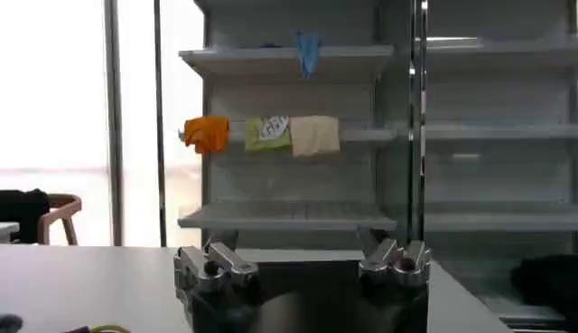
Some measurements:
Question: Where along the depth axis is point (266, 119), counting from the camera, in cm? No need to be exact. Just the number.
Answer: 122

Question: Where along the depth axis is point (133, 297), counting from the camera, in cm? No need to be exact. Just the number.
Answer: 46

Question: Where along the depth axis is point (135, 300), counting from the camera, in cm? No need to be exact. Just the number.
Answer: 45

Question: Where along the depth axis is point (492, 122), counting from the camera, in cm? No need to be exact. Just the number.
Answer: 151

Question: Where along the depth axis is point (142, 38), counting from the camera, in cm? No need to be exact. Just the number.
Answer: 184

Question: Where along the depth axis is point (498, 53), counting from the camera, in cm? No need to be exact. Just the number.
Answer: 118

